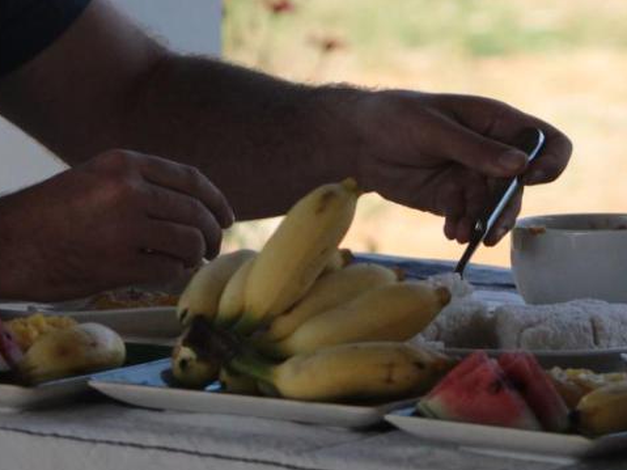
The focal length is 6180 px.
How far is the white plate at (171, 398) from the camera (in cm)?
388.3
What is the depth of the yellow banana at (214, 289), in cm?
402.3
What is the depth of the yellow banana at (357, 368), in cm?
388.3
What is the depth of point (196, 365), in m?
3.925
